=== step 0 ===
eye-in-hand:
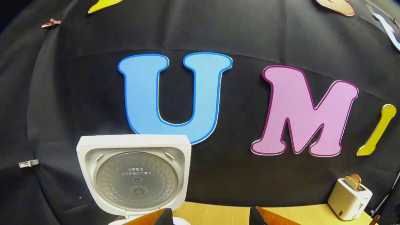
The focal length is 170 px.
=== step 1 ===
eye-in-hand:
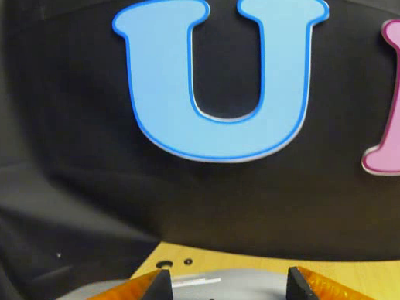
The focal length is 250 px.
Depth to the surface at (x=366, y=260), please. 47.1 cm.
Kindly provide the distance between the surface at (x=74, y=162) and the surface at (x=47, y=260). 37.9 cm.
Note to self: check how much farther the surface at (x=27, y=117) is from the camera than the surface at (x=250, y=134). 11.9 cm.
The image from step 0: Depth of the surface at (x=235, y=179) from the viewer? 53.3 cm.
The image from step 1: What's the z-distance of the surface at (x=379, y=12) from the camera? 25.4 cm.
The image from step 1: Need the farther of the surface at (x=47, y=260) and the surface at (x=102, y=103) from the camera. The surface at (x=47, y=260).
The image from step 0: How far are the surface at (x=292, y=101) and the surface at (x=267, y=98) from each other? 7.9 cm.
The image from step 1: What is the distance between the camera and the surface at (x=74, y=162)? 53.2 cm.
